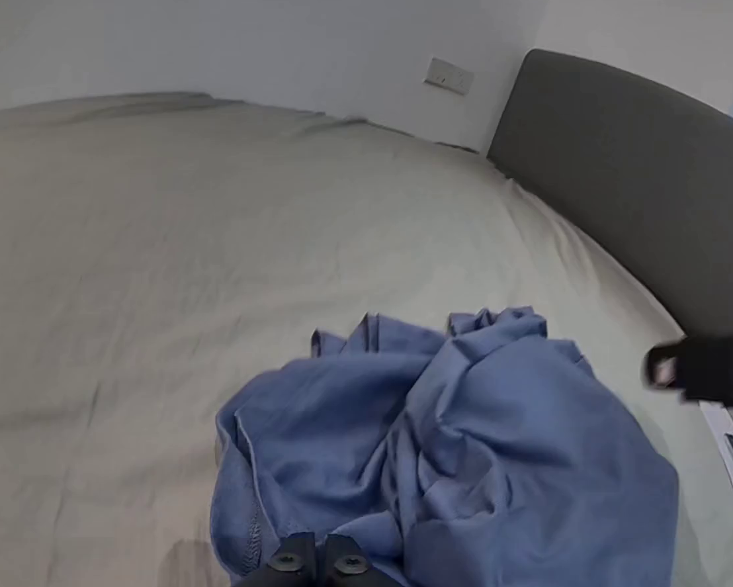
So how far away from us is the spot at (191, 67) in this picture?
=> It's roughly 102.0 cm from the lens.
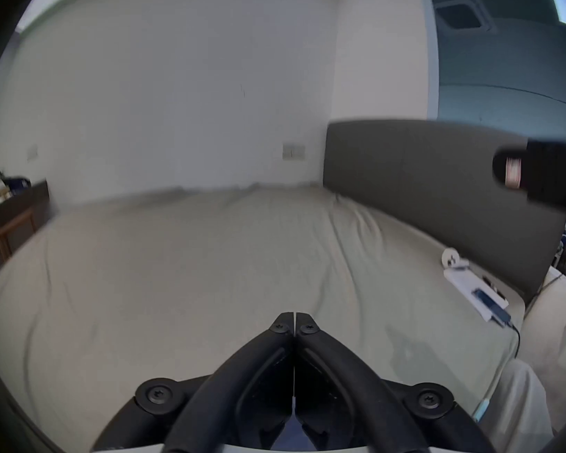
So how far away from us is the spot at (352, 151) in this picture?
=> It's roughly 111.6 cm from the lens.
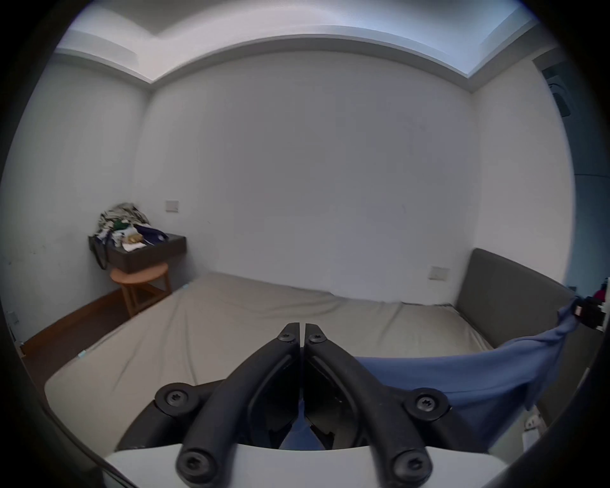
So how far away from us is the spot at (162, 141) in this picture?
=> It's roughly 119.8 cm from the lens.
